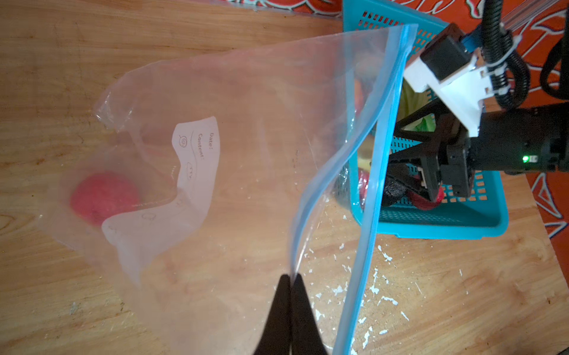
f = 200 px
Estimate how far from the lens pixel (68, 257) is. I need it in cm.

~24.2 cm.

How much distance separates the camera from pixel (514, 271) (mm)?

~415 mm.

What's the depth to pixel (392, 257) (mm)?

~352 mm.

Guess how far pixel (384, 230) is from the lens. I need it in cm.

~24.0 cm.

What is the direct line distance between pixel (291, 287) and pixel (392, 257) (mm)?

~340 mm.

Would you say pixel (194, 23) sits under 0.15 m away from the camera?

No.

